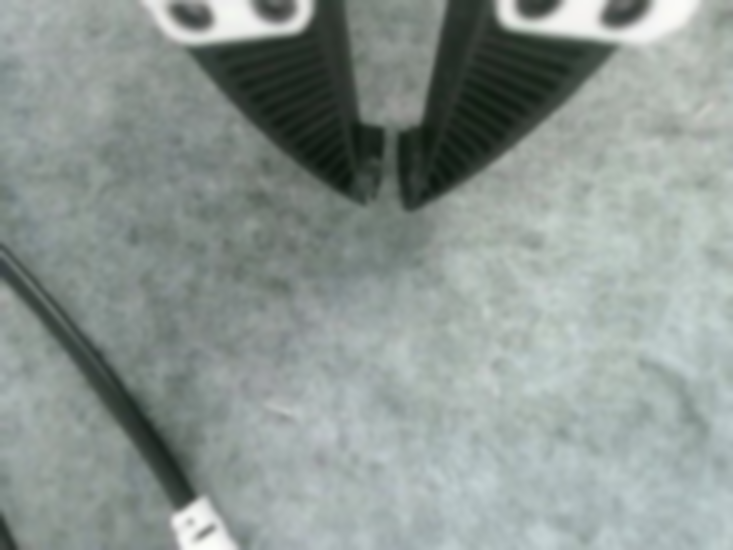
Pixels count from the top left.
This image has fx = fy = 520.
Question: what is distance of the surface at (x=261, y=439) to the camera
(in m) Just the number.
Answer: 0.122

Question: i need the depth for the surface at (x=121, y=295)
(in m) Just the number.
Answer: 0.130

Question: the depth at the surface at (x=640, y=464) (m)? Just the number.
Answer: 0.113

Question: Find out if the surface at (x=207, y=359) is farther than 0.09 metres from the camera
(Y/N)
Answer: Y

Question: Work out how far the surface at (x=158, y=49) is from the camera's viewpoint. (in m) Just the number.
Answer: 0.139

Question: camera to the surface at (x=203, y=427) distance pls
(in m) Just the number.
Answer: 0.124

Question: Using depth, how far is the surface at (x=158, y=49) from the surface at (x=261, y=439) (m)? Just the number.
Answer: 0.105

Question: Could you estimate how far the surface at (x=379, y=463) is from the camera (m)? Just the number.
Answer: 0.118

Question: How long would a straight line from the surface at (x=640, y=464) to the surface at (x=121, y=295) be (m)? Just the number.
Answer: 0.127

